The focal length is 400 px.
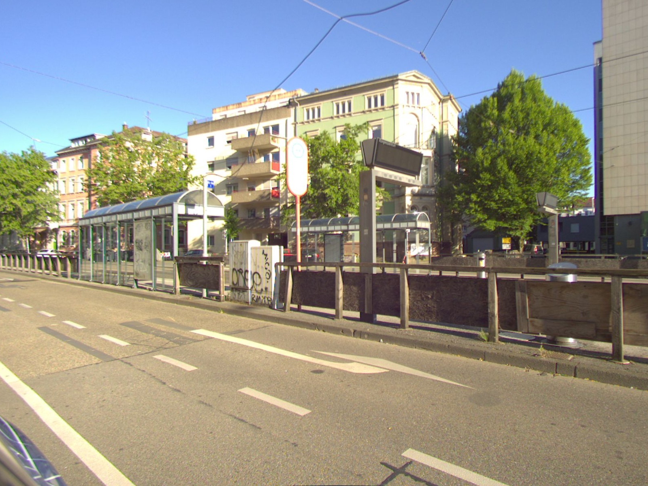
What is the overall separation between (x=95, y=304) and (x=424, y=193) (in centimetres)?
2840

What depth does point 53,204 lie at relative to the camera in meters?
56.3

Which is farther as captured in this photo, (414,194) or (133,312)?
(414,194)

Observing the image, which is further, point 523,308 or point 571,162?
point 571,162

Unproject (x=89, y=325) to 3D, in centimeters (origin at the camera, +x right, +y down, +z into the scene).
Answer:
(-448, 153, 793)

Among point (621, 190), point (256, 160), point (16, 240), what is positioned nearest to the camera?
point (621, 190)

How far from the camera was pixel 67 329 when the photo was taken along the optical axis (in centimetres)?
763

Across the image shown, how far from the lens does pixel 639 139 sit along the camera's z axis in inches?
1229

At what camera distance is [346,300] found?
7.31 m

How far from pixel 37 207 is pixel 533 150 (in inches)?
2318

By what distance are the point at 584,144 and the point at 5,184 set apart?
211ft

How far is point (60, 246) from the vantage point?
62097mm

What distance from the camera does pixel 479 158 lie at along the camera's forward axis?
96.6ft

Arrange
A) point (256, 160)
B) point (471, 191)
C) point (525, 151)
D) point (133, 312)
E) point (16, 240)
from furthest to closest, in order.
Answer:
point (16, 240), point (256, 160), point (471, 191), point (525, 151), point (133, 312)

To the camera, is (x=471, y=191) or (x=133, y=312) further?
(x=471, y=191)

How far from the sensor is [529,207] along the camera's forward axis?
31178 millimetres

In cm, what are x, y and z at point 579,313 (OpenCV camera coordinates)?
(307, 82, 473)

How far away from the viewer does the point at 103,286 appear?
48.9ft

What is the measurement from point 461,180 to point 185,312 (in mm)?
27419

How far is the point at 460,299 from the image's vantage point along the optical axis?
5.75 metres

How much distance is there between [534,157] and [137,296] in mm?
26228

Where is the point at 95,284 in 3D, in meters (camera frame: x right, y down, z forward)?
(-8.82, 1.55, 16.04)

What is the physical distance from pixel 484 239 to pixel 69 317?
157 ft
